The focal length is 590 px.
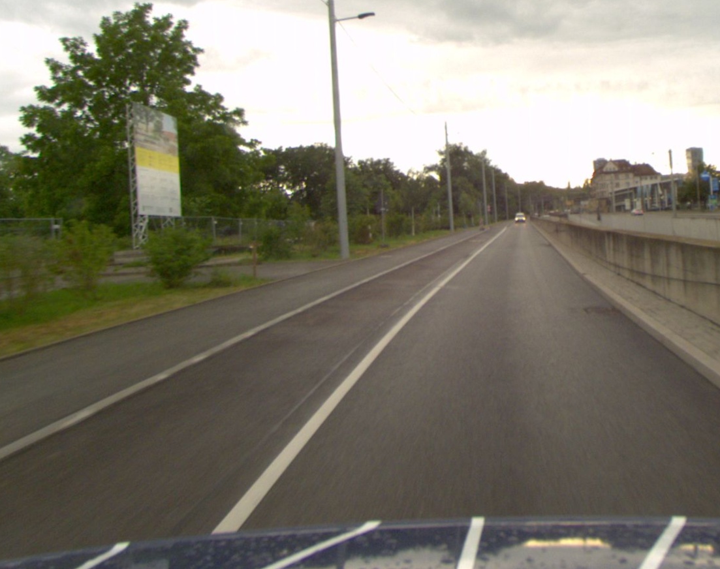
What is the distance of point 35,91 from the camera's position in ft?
135

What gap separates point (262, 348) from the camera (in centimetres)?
839

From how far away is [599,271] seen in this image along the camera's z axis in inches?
544

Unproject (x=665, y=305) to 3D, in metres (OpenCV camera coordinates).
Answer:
(4.74, 0.34, 8.48)

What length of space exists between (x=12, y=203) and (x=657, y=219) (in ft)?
245

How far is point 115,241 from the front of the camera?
13.4m

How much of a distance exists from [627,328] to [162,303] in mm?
9533

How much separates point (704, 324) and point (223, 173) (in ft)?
114

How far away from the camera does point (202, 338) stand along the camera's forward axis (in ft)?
30.0

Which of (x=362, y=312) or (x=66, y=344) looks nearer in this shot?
(x=66, y=344)

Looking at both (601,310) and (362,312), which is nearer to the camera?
(601,310)

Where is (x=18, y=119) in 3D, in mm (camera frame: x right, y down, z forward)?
(-19982, -10247, 40176)

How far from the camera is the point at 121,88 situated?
41846 mm

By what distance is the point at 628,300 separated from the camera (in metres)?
9.44

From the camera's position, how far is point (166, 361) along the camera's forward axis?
7758 mm

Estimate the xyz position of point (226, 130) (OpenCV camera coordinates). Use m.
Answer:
(-7.67, -9.49, 37.84)

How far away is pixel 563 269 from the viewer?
16335 millimetres

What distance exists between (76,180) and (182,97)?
8.95m

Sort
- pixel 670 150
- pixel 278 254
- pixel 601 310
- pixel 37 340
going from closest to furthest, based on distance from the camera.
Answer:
pixel 601 310
pixel 37 340
pixel 278 254
pixel 670 150

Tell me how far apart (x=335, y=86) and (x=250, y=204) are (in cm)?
1885

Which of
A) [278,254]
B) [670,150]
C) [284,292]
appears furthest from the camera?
[670,150]

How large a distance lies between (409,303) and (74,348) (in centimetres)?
544

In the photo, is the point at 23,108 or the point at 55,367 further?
the point at 23,108
